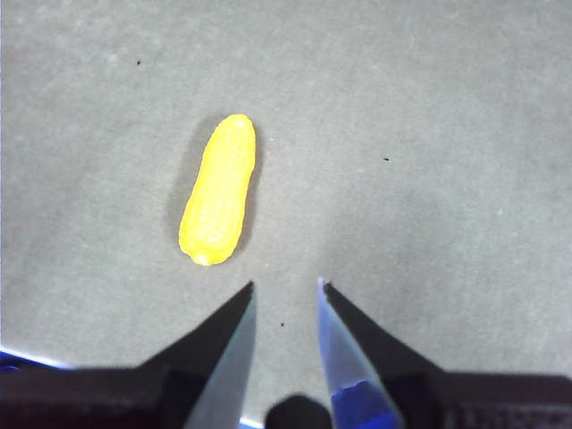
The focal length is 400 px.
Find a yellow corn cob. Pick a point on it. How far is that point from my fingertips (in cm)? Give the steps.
Where the fingertips would meet: at (292, 290), depth ≈ 13.4 cm
Yellow corn cob: at (211, 222), depth ≈ 29.2 cm
Ahead = object depth - fingertip depth = 29.2 - 13.4 = 15.8 cm
Right of the fingertips ≈ -5.9 cm
Down from the fingertips ≈ -1.9 cm
Straight-line distance = sqrt(ahead^2 + right^2 + down^2) = sqrt(15.8^2 + (-5.9)^2 + (-1.9)^2) = 17.0 cm
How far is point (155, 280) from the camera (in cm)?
30.8
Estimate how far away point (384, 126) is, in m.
0.407
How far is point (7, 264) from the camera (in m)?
0.290
